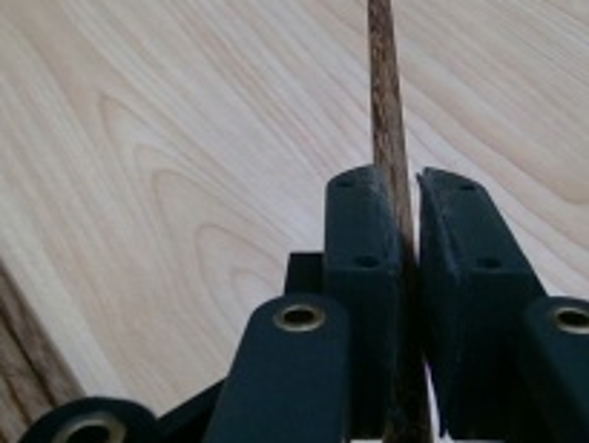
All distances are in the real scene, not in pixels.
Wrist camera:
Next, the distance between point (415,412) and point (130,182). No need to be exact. around 7 inches
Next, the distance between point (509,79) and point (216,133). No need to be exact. around 5 inches
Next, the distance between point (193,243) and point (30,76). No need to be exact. around 4 inches
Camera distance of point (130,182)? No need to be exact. around 9 inches
